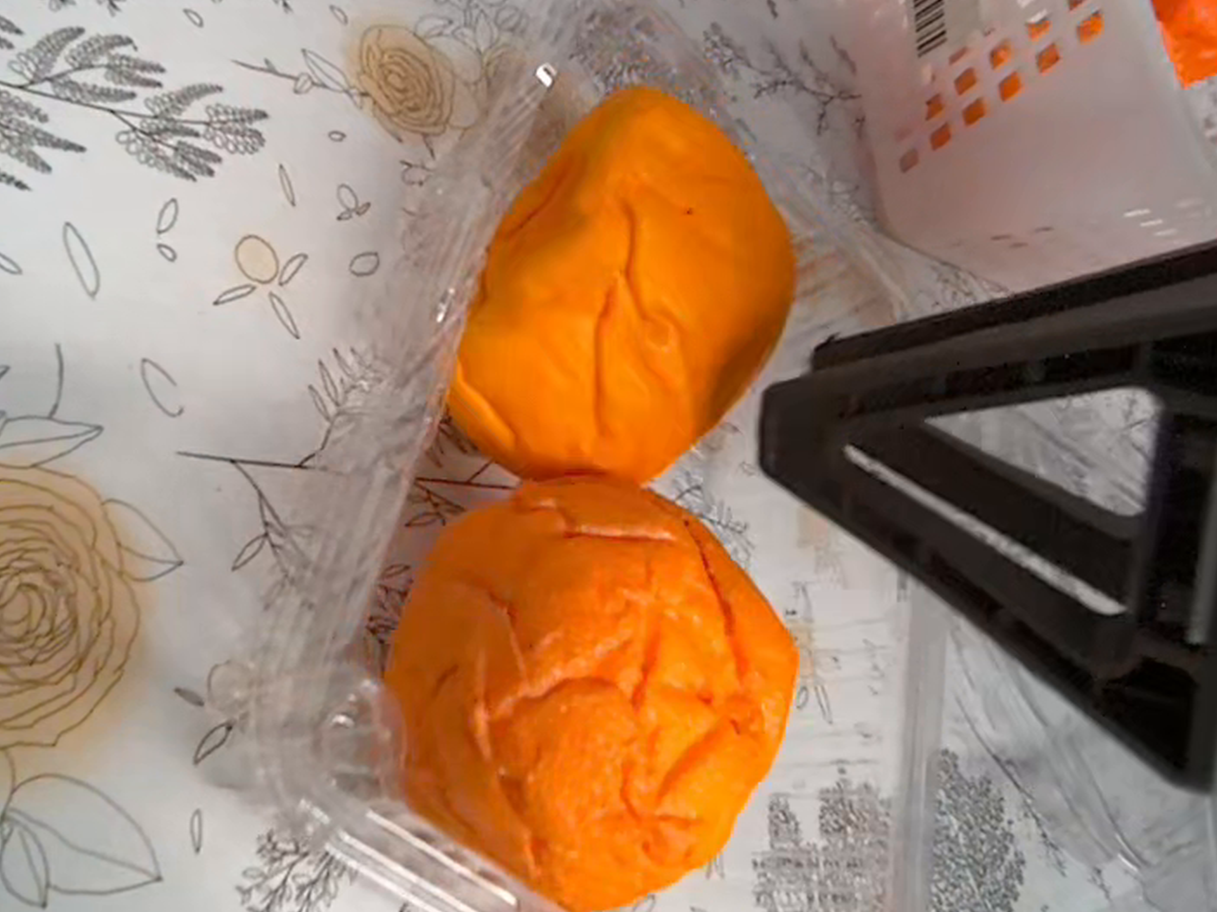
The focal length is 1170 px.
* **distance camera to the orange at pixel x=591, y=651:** 17.9 centimeters
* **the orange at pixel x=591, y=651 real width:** 6.2 centimeters
